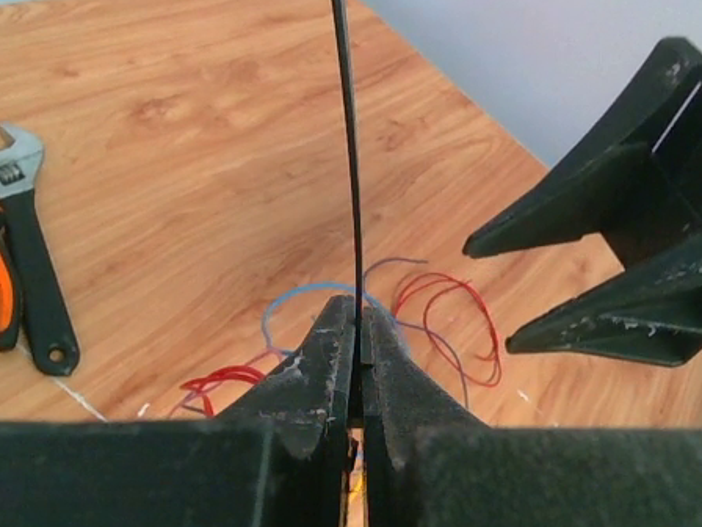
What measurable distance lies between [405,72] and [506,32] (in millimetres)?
148

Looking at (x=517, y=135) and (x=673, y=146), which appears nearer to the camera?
(x=673, y=146)

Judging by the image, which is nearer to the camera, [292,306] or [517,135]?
[292,306]

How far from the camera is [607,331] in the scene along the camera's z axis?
246 millimetres

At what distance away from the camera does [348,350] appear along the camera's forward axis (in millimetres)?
111

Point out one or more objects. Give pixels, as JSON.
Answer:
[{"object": "zip tie", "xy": [347, 91]}]

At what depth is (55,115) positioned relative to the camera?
45.9cm

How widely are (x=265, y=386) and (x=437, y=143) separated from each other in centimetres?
57.7

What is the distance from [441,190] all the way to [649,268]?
382 millimetres

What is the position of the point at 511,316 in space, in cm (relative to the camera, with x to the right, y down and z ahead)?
(14.1, 4.6, 53.7)

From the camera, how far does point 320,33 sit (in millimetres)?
673

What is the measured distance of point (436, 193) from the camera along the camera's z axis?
1.944ft

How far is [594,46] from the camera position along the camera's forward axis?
2.241 feet

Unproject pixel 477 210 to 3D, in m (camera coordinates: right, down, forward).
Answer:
(0.125, -0.052, 0.604)

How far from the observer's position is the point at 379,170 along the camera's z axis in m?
0.579

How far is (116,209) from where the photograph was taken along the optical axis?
1.425ft

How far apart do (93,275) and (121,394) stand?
0.084 meters

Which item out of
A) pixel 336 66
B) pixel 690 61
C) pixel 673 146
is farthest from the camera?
pixel 336 66
